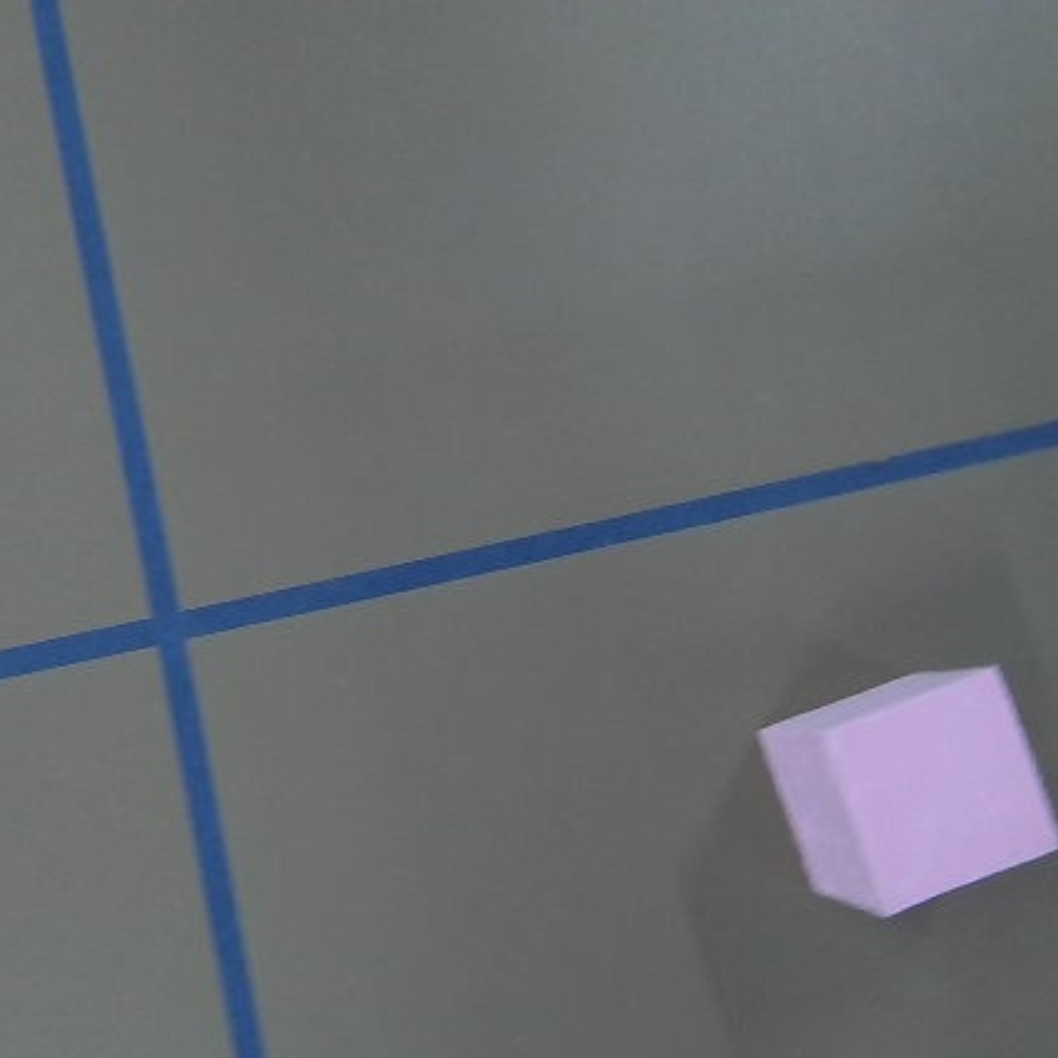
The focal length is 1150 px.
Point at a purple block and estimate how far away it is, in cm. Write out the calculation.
Pixel: (910, 791)
Edges: (795, 833), (1028, 749)
Apparent span = √((1028 − 795)² + (833 − 749)²) = 248 px
Actual span ≈ 8.0 cm
Depth = focal length × actual span ÷ apparent span = 1150 × 8.0 ÷ 248 = 37.1 cm
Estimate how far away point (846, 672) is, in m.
0.417
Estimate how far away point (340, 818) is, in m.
0.400
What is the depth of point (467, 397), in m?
0.417
